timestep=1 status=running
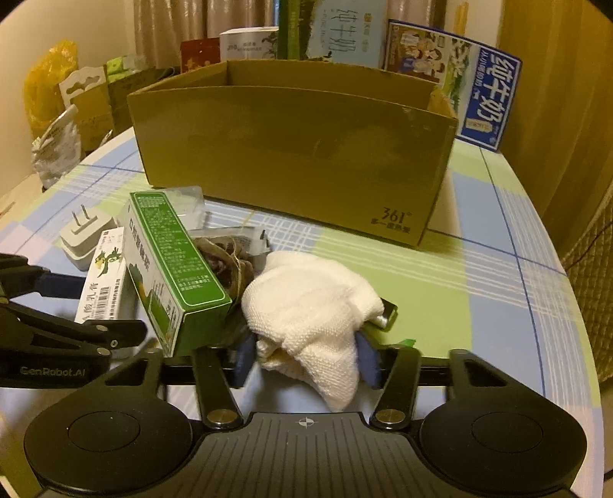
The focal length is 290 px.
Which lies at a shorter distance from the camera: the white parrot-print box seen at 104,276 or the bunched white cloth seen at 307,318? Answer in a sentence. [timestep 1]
Looking at the white parrot-print box seen at 104,276 and the bunched white cloth seen at 307,318, the camera sits closer to the bunched white cloth.
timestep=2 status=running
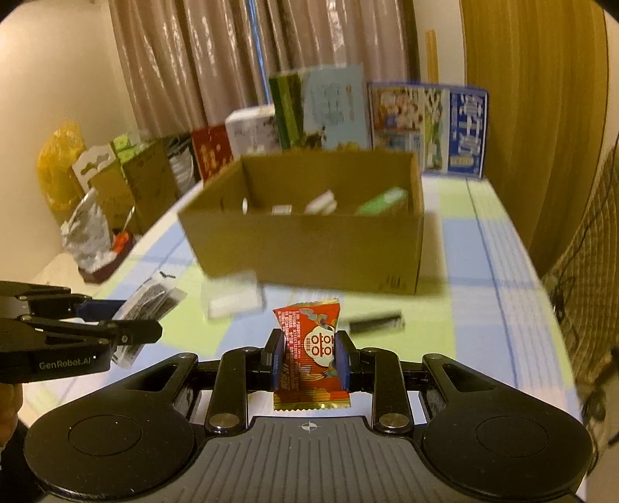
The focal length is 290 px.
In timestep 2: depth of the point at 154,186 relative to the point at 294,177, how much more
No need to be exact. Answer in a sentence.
From the camera, the point at 154,186 is more distant than the point at 294,177 by 0.75m.
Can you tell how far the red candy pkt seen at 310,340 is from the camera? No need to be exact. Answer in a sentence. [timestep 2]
The z-distance from the camera to the red candy pkt seen at 310,340 is 0.14m.
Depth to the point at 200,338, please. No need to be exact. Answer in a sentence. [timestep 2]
The distance from the camera to the point at 200,338 is 0.37m.
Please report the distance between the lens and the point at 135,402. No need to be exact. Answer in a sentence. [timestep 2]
The estimated depth of the point at 135,402 from the camera is 0.06m.
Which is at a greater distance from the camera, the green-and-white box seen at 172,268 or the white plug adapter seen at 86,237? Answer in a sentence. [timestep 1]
When the green-and-white box seen at 172,268 and the white plug adapter seen at 86,237 are compared by camera distance, the farther is the white plug adapter.
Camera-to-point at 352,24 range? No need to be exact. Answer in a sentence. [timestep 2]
From the look of it, the point at 352,24 is 1.06m from the camera.
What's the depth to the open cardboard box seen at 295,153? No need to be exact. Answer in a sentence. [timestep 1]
The distance between the camera and the open cardboard box seen at 295,153 comes out to 0.23m.
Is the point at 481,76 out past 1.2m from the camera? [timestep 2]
Nope.
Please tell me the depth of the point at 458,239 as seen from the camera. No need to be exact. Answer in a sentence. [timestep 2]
Along the camera's viewing axis, the point at 458,239 is 0.46m out.
